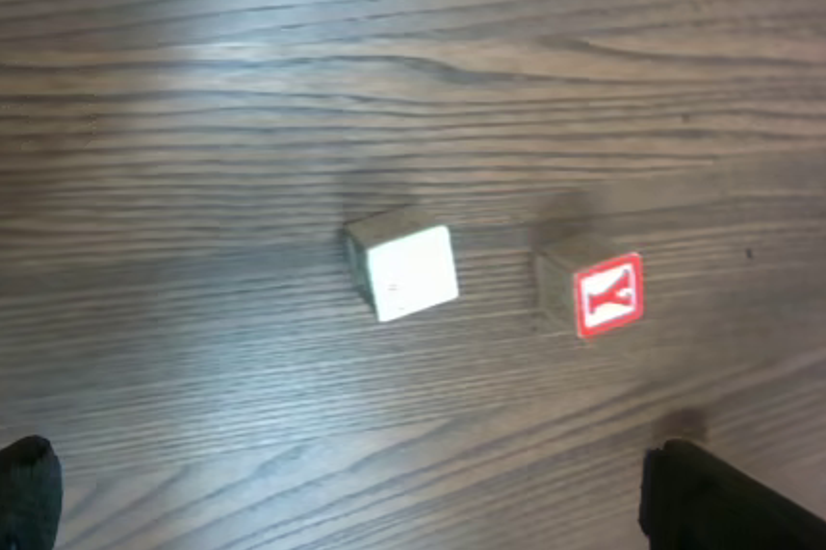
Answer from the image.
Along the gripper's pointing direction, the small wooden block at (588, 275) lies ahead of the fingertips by 14.1 cm.
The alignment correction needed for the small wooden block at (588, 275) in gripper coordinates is 9.4 cm right and 4.2 cm down.
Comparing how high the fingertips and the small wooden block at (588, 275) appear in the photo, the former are lower.
